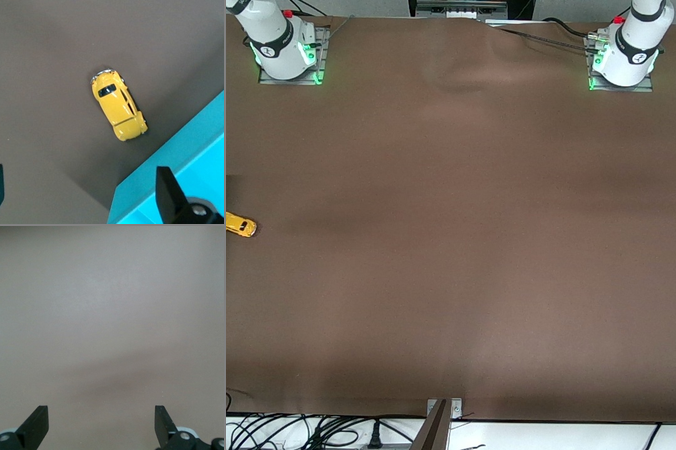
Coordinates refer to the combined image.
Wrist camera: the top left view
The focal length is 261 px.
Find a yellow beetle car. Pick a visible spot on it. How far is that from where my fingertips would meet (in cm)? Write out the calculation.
Where the fingertips would meet: at (82, 171), depth ≈ 16.4 cm
Yellow beetle car: at (118, 106), depth ≈ 35.6 cm
Forward = object depth − fingertip depth = 35.6 − 16.4 = 19.2 cm
Right of the fingertips ≈ 3.6 cm
Down from the fingertips ≈ -1.9 cm
Distance = √(forward² + right² + down²) = √(19.2² + 3.6² + (-1.9)²) = 19.6 cm
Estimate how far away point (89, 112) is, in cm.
39.6
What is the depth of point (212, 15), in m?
0.342
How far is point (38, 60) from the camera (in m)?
0.385
